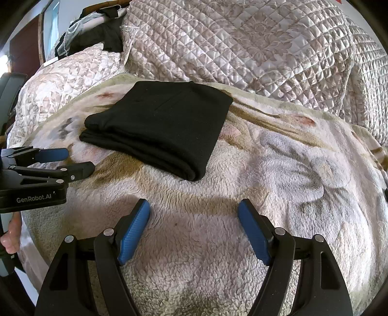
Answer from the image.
Judging by eye, the pants at pixel 160,126 are 145 millimeters from the camera.
Taking depth into account, the pants at pixel 160,126 and the spot at 301,238 are 150 millimeters apart.
From the viewpoint, the spot at 222,150 is farther than the spot at 181,217 by approximately 62 millimeters.
When the spot at 235,167 and the spot at 218,87 are compared by camera distance, the farther is the spot at 218,87.
Measured in 3D, the distance from the spot at 181,217 to the spot at 235,167 is 77 millimeters.
The camera sees the spot at 177,230 at a depth of 100 millimeters.
The spot at 296,230 and the spot at 301,238 differ in depth, and the closer of them is the spot at 301,238.
From the spot at 296,230 to the spot at 222,150 it is 118 millimeters.
